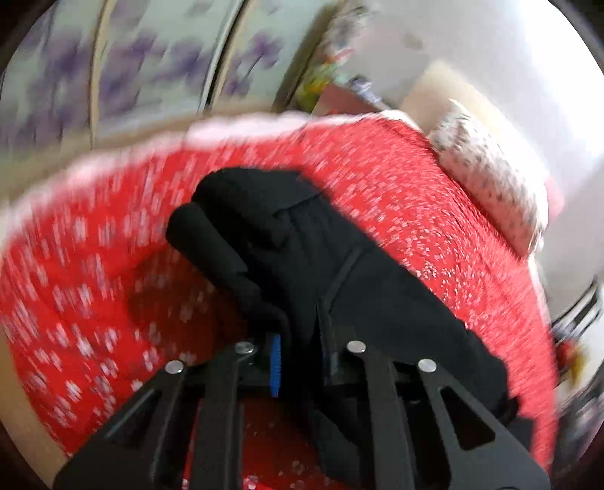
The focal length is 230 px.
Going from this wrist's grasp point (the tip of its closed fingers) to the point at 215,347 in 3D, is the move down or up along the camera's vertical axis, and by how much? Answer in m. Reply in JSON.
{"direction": "down", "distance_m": 0.033}

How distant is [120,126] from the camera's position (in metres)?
0.84

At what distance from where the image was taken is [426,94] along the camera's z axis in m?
1.18

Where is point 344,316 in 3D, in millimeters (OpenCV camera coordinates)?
(32, 53, 168)

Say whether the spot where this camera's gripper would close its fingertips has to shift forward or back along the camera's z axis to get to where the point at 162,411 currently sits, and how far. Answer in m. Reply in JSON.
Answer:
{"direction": "back", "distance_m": 0.087}

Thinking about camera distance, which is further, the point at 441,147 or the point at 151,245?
the point at 441,147

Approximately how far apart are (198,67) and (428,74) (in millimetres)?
1502

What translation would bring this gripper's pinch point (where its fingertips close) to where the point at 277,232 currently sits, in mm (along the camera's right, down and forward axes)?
(-14, -44, 12)

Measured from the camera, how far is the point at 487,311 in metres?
0.35

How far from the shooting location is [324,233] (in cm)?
19.6

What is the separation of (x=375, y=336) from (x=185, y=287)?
15.2 centimetres

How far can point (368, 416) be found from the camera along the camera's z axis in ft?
0.16

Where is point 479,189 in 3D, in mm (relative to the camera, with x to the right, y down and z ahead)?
(804, -256, 795)

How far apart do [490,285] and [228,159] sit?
617 millimetres

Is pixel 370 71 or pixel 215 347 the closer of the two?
pixel 215 347

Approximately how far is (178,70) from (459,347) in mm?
1527

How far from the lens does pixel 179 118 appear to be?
3.801 ft

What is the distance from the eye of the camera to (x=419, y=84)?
3.846 ft

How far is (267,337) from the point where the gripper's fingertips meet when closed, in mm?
46

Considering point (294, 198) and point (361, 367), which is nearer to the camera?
point (361, 367)

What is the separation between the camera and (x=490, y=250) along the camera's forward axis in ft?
1.93

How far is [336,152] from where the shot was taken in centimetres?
43.5

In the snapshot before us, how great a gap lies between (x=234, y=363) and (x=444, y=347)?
21.3cm

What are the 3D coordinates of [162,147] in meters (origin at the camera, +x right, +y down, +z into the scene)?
(-0.166, -0.119, 0.224)

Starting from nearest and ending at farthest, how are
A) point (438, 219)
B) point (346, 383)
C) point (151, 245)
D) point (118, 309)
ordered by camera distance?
1. point (346, 383)
2. point (118, 309)
3. point (151, 245)
4. point (438, 219)

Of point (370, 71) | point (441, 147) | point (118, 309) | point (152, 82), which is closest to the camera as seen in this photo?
point (118, 309)

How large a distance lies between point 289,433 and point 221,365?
0.349 ft
